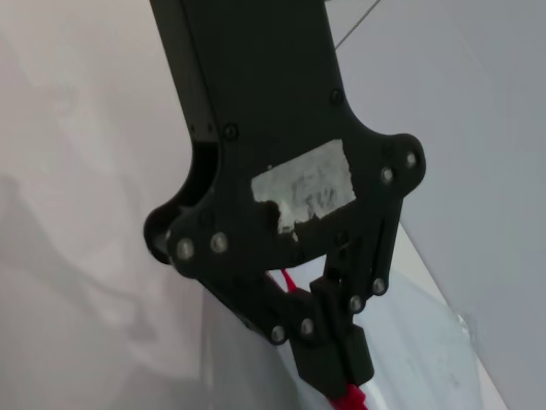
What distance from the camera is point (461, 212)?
48.8cm

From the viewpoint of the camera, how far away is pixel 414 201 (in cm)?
52.2

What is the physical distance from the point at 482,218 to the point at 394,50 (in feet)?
0.52

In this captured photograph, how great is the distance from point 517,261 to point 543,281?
0.02m

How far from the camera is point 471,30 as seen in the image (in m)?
0.47

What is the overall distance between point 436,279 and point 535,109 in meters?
0.15

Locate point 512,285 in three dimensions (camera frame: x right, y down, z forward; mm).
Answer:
(173, 58, 460)

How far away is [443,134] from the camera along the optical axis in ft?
1.63

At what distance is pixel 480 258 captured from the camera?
0.48m

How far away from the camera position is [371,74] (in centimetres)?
54.8

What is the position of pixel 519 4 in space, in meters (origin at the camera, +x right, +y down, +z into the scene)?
(0.173, -0.140, 0.446)

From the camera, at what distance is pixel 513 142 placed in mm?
455

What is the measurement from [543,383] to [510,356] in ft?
0.09

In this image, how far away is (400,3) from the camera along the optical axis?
1.702 feet

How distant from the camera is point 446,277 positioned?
19.71 inches

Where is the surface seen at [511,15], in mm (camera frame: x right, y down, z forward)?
(169, -135, 451)

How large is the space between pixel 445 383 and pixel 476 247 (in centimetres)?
10.9

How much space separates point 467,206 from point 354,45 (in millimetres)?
180
